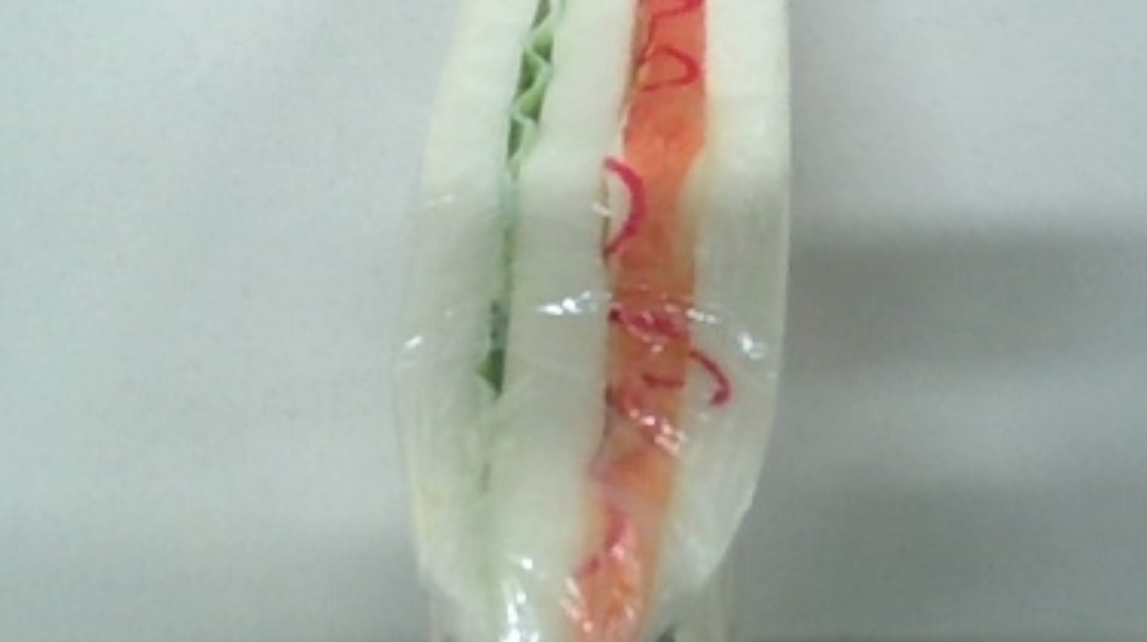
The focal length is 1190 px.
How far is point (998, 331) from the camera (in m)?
0.259
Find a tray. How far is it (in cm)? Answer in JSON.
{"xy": [44, 120], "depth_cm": 24.8}
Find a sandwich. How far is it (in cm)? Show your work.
Location: (604, 273)
Edge pixels: (395, 412), (767, 439)
Span in the image = √((767 − 395)² + (439 − 412)²) = 373 px
Physical span ≈ 4.6 cm
Depth = focal length × physical span / span in the image = 1190 × 4.6 / 373 = 14.7 cm
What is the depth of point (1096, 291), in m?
0.257
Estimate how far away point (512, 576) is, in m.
0.138
